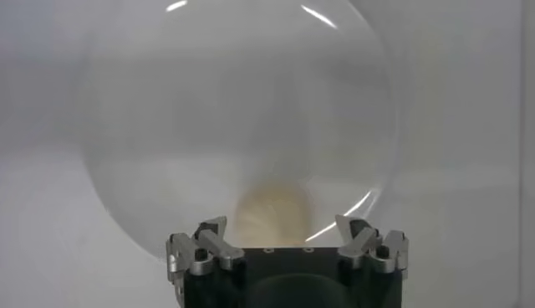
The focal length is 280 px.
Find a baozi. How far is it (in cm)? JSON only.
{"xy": [272, 213], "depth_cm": 29.3}
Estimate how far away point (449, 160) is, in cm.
31.7
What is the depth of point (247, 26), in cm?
27.7
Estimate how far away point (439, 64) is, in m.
0.31
